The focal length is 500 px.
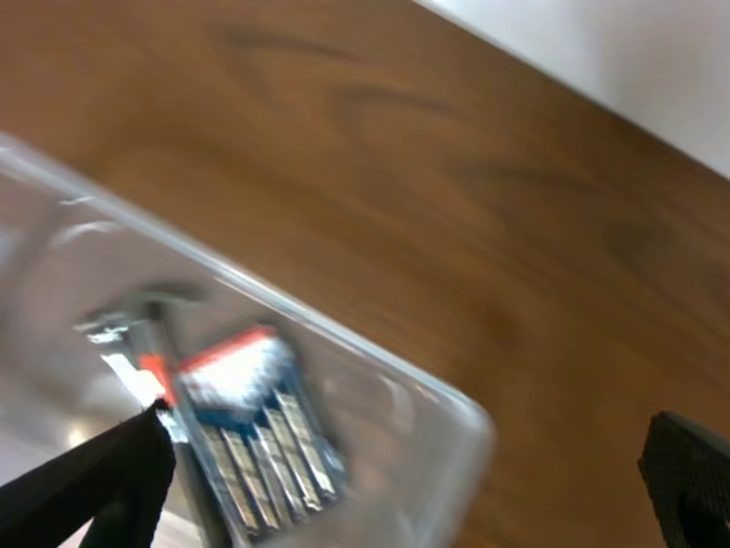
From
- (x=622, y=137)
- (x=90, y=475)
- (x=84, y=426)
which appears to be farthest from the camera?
(x=622, y=137)

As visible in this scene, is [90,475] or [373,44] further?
[373,44]

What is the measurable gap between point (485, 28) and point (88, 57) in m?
0.30

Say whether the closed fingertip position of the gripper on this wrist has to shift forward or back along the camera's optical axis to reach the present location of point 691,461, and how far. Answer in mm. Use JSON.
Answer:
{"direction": "back", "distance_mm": 21}

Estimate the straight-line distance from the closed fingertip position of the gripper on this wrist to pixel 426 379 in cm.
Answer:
27.4

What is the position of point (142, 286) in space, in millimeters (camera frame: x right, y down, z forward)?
(-156, 9, 361)

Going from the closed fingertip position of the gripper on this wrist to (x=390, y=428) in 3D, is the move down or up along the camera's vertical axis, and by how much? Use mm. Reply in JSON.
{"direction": "down", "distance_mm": 78}

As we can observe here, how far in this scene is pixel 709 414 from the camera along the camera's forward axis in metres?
0.37

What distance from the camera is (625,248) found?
1.233ft

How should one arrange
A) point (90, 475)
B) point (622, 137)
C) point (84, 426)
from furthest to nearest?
point (622, 137) → point (84, 426) → point (90, 475)

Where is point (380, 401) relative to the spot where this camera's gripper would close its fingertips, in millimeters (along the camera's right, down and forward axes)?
(5, 58, 266)

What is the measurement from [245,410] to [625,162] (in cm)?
34.9

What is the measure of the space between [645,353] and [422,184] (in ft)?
0.72

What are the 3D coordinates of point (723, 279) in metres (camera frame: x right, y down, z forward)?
(0.291, 0.004, 0.376)

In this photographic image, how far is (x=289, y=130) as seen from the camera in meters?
0.38

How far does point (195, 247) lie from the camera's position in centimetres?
36.6

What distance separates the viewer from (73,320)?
358mm

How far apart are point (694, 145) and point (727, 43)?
10.2 cm

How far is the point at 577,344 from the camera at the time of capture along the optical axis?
36.9 cm

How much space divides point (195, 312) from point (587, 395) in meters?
0.30

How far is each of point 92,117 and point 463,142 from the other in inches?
10.78

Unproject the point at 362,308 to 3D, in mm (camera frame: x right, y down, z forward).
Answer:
(-1, 25, 366)

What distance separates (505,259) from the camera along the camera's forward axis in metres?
0.37

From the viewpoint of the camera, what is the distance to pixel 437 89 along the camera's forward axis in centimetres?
38.3

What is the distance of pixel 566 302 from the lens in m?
0.37

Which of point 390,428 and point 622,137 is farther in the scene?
point 622,137
